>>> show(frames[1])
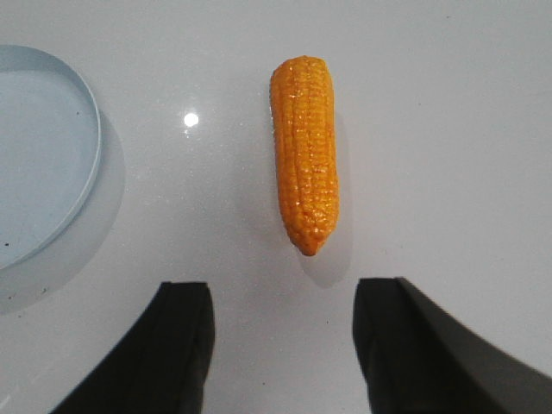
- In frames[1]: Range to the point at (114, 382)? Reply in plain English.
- From where the picture was taken, the point at (114, 382) is about 0.076 meters away.
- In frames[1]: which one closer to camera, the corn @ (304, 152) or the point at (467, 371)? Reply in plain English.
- Between the corn @ (304, 152) and the point at (467, 371), the one more in the foreground is the point at (467, 371).
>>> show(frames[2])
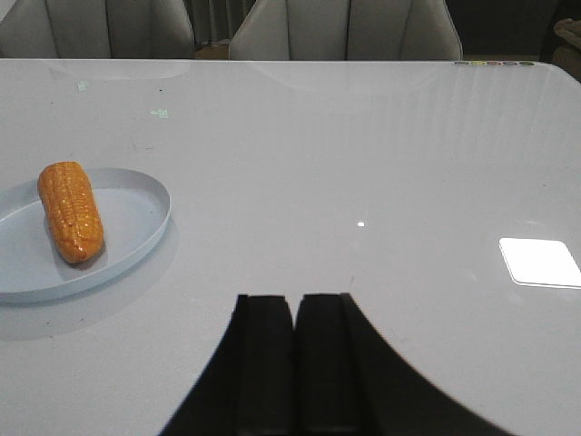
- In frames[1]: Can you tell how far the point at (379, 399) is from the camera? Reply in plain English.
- The estimated depth of the point at (379, 399) from the camera is 0.090 meters.
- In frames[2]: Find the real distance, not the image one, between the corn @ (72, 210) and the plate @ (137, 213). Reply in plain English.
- The real-world distance between the corn @ (72, 210) and the plate @ (137, 213) is approximately 0.070 meters.
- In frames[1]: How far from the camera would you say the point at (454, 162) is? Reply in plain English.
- Relative to the camera, the point at (454, 162) sits at a depth of 0.300 meters.
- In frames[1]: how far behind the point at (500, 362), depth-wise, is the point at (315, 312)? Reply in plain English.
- Relative to the camera, the point at (315, 312) is deeper than the point at (500, 362) by 0.196 meters.
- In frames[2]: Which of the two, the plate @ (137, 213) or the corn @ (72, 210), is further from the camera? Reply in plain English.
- Of the plate @ (137, 213) and the corn @ (72, 210), the one farther from the camera is the plate.
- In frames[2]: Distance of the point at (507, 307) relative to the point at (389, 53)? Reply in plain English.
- Between the point at (389, 53) and the point at (507, 307), the distance is 0.737 meters.
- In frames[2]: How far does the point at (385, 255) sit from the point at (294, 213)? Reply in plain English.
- Measured in 3D, the distance from the point at (294, 213) to the point at (385, 255) is 0.098 meters.
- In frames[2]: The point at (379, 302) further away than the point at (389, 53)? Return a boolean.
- False
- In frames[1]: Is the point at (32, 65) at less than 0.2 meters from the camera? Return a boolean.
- False
